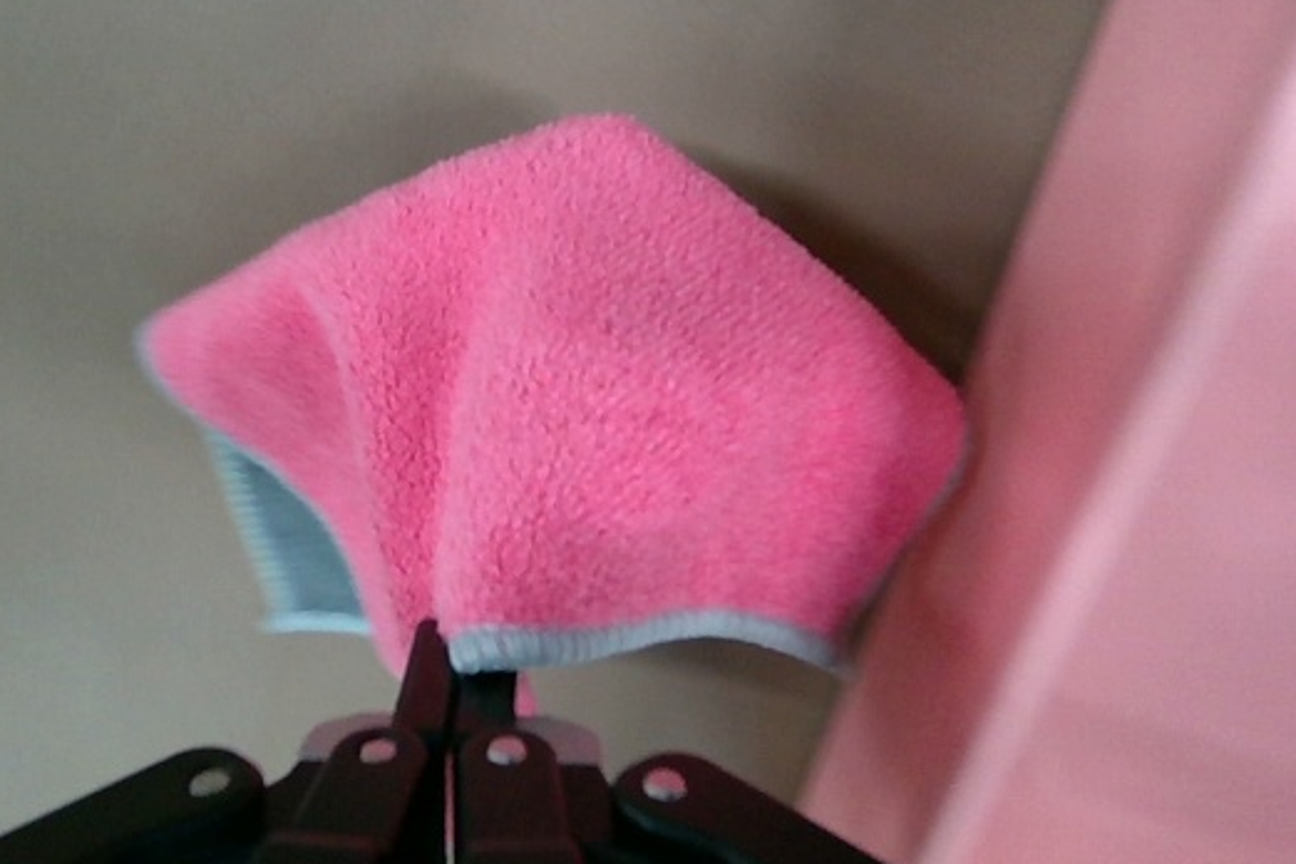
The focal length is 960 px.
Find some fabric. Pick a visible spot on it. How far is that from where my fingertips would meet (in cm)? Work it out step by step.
Where the fingertips would meet: at (471, 679), depth ≈ 16.4 cm
Fabric: at (542, 398), depth ≈ 15.5 cm
Ahead = object depth - fingertip depth = 15.5 - 16.4 = -0.9 cm
Right of the fingertips ≈ 1.2 cm
Down from the fingertips ≈ -4.9 cm
Total distance = √(ahead² + right² + down²) = √((-0.9)² + 1.2² + (-4.9)²) = 5.1 cm
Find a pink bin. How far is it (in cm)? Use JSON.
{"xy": [1078, 728], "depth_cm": 25.2}
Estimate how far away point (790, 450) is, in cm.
16.1
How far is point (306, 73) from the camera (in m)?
0.238
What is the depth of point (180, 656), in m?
0.316
